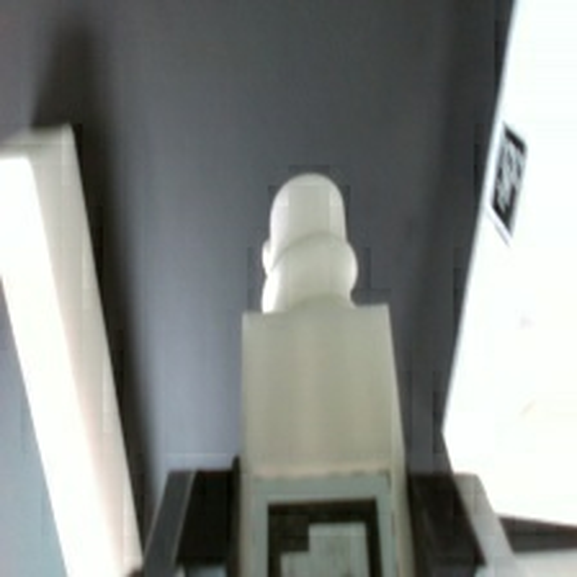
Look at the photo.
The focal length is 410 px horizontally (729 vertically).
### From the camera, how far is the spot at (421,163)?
17.3cm.

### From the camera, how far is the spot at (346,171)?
17.6cm.

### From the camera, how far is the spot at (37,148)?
15.9cm.

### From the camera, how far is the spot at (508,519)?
21.8cm.

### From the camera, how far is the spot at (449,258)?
18.3cm.

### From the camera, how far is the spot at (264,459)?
7.1cm.

